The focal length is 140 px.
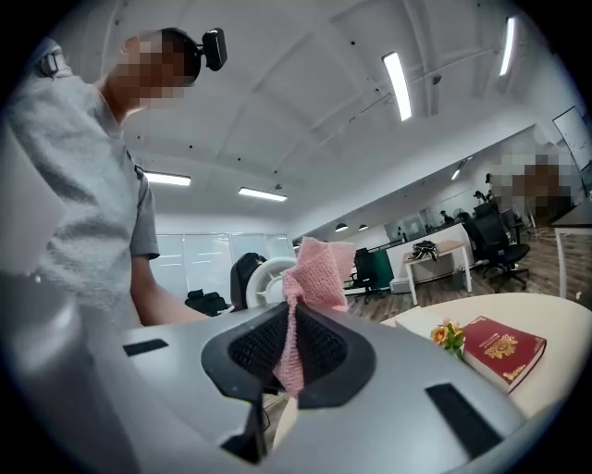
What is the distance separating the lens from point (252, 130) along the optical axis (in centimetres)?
236.6

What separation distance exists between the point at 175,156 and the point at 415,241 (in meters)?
5.39

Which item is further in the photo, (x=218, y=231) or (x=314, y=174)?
(x=314, y=174)

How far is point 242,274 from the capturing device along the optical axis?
0.445 feet

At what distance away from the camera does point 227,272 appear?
10.297ft

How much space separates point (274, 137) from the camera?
8.669 ft

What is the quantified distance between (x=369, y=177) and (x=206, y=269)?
4.53 m

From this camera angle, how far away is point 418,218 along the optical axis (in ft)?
16.82

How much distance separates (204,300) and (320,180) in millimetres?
4346

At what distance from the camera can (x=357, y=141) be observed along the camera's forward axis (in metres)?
3.02

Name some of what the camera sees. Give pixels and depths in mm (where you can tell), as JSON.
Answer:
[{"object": "fan", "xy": [266, 279], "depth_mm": 133}, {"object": "cloth", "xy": [314, 269]}]

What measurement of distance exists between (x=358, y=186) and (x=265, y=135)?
8.289ft

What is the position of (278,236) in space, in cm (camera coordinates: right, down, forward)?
(-53.8, 4.0, 461.5)

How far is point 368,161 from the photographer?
3087 mm

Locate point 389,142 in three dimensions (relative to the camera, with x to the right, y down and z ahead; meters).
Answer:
(2.325, -2.287, 2.655)

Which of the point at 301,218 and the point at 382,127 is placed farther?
the point at 301,218

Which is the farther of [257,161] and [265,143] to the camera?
[257,161]

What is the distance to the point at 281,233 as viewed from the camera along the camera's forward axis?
4.75 metres
